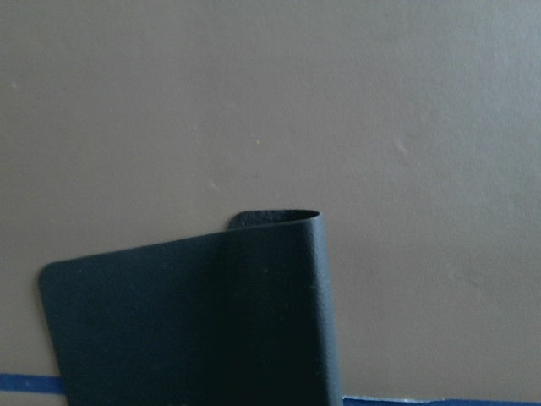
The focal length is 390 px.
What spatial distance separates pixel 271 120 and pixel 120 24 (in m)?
0.085

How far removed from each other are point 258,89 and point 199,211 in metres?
0.065

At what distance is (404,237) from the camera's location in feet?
0.622

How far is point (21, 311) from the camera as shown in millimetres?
203

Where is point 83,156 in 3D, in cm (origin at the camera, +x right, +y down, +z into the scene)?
(-9.3, -2.3, 19.3)

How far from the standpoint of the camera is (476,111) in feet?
0.597

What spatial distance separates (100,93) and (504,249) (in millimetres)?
209

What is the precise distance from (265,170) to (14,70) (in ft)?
0.435

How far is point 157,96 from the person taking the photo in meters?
0.189

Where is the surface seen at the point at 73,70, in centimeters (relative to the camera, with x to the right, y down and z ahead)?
(-9.6, -6.4, 18.9)

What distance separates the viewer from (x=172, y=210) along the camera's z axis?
19.4 cm

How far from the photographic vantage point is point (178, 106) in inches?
7.42

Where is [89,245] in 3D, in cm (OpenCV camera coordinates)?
(-9.2, 2.2, 19.8)

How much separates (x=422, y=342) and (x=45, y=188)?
0.204m

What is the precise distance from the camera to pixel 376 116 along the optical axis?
0.605ft

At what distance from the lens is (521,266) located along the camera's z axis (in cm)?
18.8

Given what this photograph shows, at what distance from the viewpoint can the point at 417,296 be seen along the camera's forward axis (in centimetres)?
19.2

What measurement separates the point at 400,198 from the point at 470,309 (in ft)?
0.215
